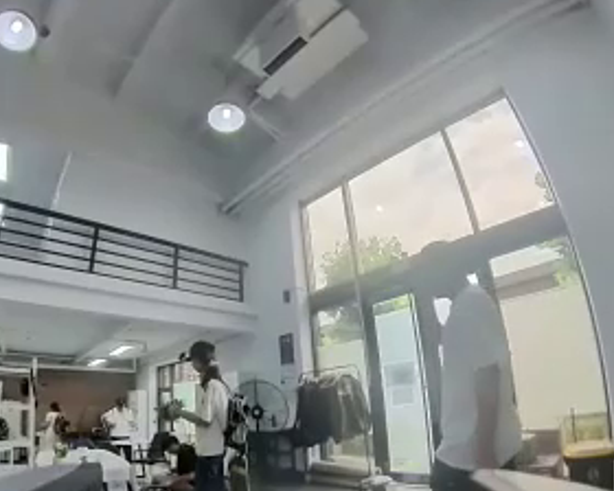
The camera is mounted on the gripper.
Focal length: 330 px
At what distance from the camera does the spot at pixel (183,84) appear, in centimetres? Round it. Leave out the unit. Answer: 498
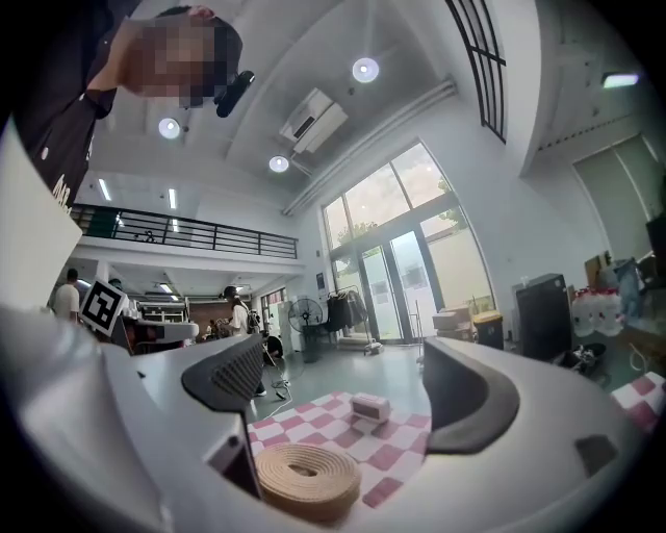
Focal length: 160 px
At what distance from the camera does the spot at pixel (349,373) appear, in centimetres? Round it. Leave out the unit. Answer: 221
